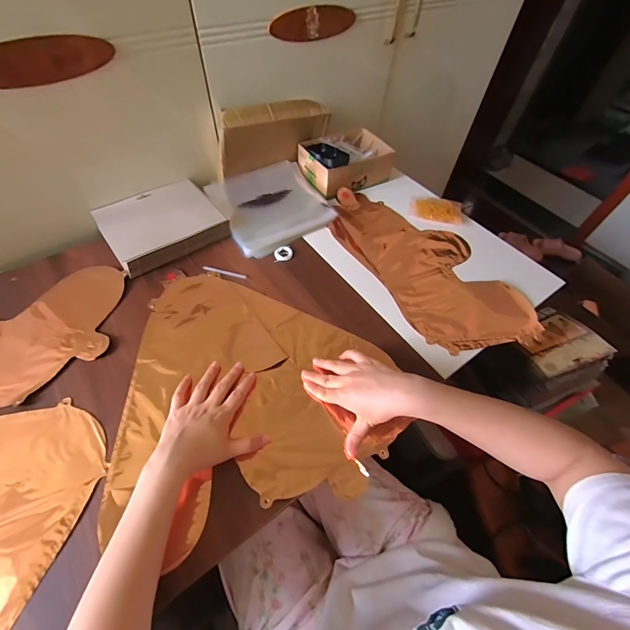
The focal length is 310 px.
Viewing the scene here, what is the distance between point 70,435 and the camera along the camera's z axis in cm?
39.0

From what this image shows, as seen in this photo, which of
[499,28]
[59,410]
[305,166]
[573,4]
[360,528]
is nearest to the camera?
[59,410]

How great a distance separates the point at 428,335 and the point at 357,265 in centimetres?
18.0

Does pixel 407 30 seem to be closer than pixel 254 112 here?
No

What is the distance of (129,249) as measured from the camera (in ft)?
1.81

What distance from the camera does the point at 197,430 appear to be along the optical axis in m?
0.36

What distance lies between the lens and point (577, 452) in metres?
0.33

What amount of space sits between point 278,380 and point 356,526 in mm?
259

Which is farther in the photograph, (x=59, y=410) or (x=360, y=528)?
(x=360, y=528)

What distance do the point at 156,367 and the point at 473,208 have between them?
252.8 centimetres

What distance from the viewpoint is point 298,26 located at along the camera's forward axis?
57.6cm

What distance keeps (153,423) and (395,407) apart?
12.15 inches

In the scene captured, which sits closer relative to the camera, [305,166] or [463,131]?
[305,166]

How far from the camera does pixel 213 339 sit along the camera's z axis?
1.553ft

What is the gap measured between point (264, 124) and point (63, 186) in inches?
18.25

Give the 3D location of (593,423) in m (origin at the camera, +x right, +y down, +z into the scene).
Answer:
(1.036, 0.402, 1.164)

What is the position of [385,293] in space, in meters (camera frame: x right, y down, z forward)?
(0.122, -0.038, 0.544)

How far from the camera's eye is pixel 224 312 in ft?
1.64

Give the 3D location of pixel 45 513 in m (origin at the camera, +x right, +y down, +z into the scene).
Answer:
(-0.294, 0.216, 0.341)

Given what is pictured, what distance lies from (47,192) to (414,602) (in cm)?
94.8

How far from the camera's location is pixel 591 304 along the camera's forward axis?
1.29 m

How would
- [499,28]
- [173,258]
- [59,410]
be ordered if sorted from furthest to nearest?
[499,28] > [173,258] > [59,410]

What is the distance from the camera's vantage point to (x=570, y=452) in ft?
1.08
